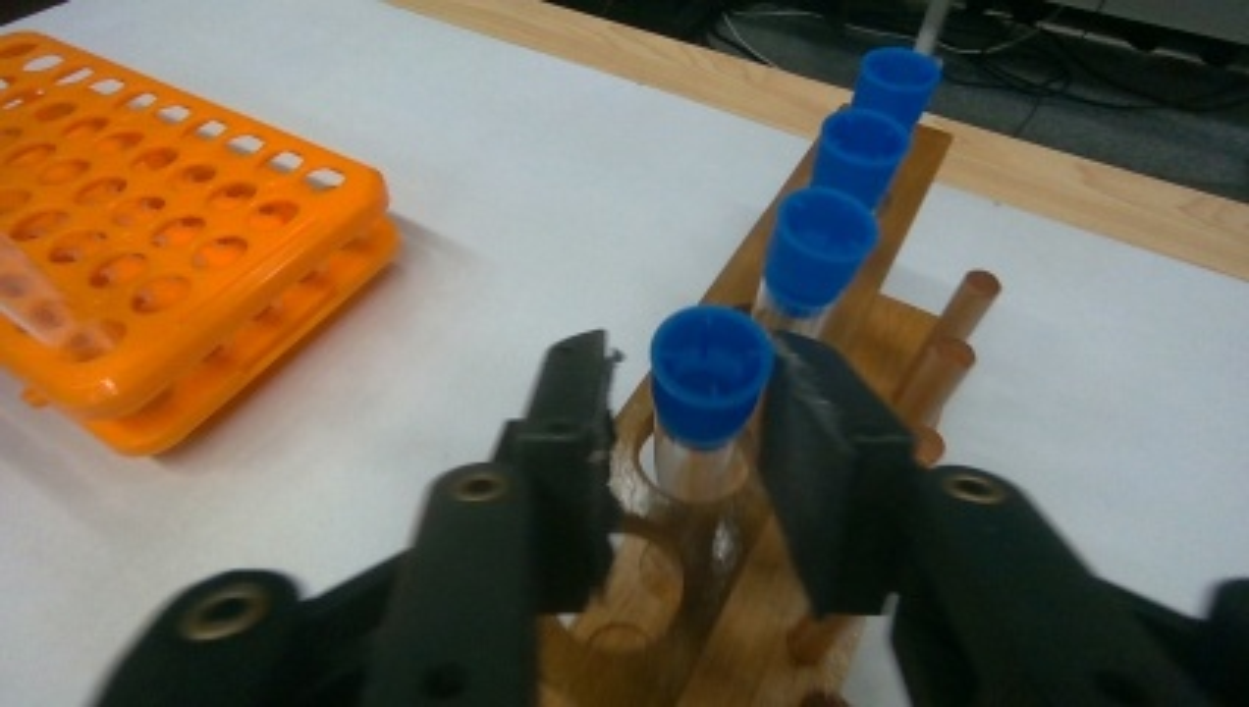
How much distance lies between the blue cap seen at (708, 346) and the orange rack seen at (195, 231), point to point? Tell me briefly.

Around 220 mm, point to point.

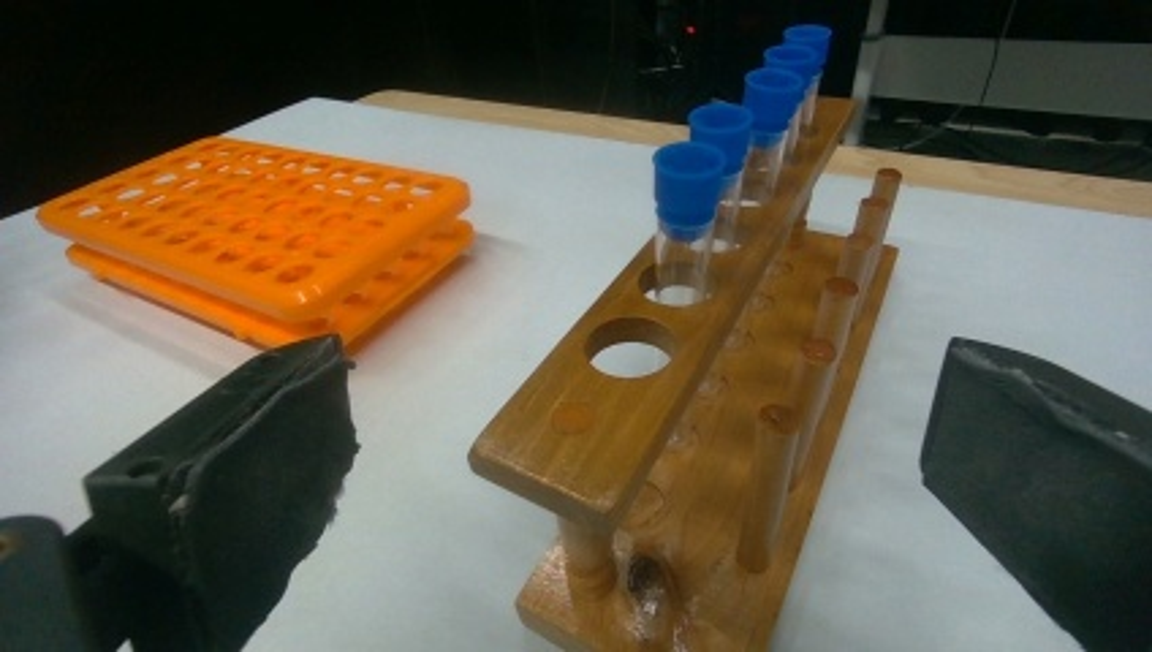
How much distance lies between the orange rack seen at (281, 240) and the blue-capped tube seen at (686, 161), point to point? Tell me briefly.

Around 225 mm, point to point.

